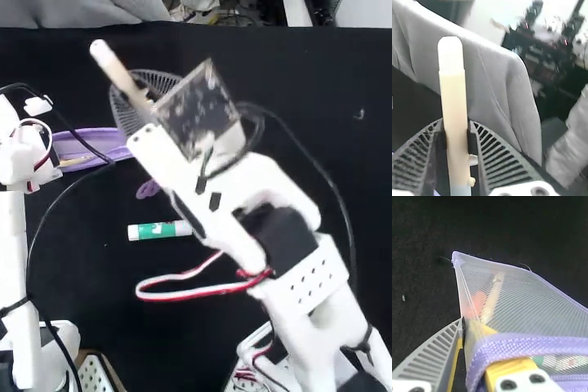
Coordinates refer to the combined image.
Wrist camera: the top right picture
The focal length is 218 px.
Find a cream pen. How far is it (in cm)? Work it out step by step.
Location: (451, 81)
Opposite edges: (443, 122), (467, 120)
Apparent size = √((467 − 443)² + (122 − 120)²) = 24 px
Physical size ≈ 1.3 cm
Distance from the camera = focal length × physical size / apparent size = 218 × 1.3 / 24 = 11.8 cm
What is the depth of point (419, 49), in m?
0.555
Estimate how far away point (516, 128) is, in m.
0.488
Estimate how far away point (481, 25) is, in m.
2.187
